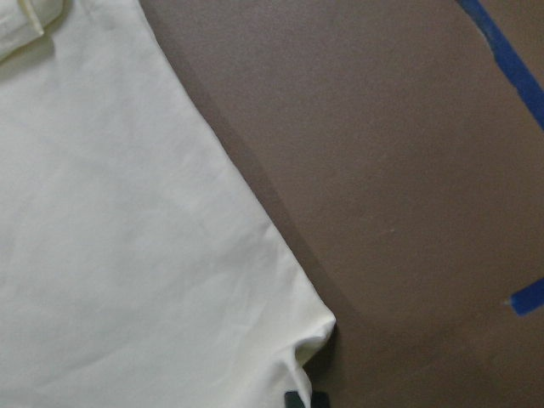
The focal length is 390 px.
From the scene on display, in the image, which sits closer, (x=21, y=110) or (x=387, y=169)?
(x=387, y=169)

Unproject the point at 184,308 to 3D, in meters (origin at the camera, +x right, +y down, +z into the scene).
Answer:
(-0.044, 0.052, 0.194)

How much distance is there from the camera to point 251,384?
18.1 cm

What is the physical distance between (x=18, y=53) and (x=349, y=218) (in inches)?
8.15

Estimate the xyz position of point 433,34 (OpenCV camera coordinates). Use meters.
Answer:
(0.077, -0.081, 0.190)

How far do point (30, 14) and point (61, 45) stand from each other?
20 mm

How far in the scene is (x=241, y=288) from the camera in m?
0.190

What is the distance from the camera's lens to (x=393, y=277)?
0.182m

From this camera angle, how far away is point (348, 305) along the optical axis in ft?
0.604

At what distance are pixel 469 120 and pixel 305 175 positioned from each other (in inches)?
3.17

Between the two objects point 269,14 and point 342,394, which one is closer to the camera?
point 342,394

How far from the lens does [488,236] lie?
17.8 centimetres

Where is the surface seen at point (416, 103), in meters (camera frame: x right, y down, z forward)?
(0.068, -0.048, 0.188)

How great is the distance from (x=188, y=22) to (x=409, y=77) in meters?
0.118

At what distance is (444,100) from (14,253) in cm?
23.3

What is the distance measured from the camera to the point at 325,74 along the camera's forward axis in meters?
0.196

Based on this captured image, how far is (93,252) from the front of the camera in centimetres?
20.3

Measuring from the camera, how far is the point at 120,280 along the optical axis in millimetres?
200

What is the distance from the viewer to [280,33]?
7.91 inches

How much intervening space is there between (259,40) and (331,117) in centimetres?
5.6

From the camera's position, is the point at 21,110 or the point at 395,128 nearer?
the point at 395,128
